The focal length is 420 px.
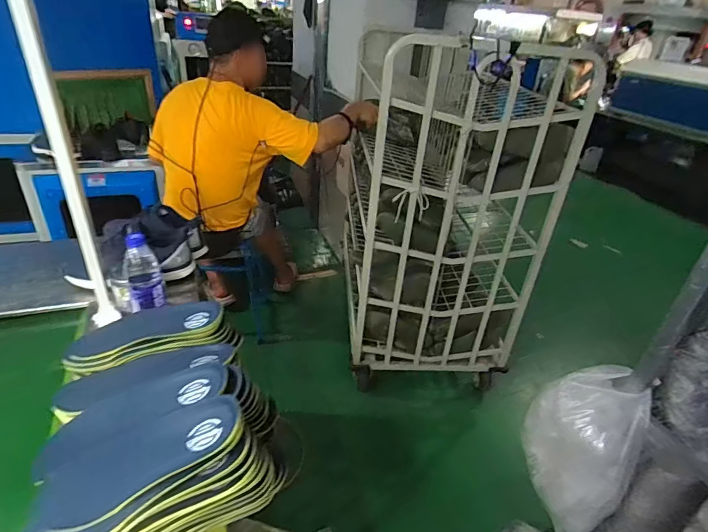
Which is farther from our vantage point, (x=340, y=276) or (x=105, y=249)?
(x=340, y=276)

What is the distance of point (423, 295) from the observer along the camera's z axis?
4.876ft

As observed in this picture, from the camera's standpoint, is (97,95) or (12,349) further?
(97,95)

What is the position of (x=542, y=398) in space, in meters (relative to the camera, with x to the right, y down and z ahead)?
(0.482, 0.340, 1.068)

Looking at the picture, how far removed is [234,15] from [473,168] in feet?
2.997

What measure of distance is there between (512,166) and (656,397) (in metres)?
0.708

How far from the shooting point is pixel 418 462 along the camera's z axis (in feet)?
5.236

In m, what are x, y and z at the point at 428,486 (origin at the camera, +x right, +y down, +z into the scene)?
(0.250, 0.739, 1.400)

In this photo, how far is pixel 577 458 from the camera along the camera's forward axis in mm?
1027

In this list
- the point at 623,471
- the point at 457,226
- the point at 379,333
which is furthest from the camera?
the point at 457,226

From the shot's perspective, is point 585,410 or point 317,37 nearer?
point 585,410

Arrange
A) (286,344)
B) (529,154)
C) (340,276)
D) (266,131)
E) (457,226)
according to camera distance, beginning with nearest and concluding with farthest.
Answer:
(529,154) < (266,131) < (286,344) < (457,226) < (340,276)

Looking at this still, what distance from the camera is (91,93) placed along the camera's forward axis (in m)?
2.009

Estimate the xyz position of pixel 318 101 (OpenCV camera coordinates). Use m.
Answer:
(-0.204, -0.956, 2.420)

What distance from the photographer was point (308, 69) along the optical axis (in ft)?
7.899

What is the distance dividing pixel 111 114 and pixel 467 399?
2.170 m

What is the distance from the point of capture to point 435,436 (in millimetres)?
1664

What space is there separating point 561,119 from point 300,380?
132.3cm

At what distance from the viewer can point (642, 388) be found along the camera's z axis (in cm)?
99.6

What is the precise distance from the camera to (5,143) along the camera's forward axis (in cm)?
206.4

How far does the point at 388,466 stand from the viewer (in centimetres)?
161.5

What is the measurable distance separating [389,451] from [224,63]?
1.524 metres

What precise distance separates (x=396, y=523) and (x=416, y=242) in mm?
938
